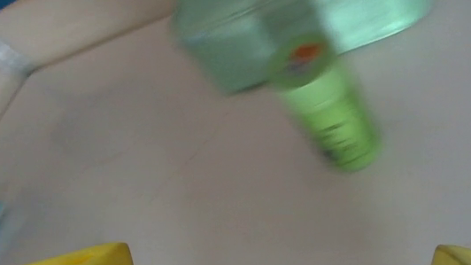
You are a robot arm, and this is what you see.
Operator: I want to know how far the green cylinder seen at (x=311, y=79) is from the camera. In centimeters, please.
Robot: About 20.1 cm.
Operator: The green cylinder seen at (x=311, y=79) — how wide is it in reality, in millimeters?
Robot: About 44 mm.
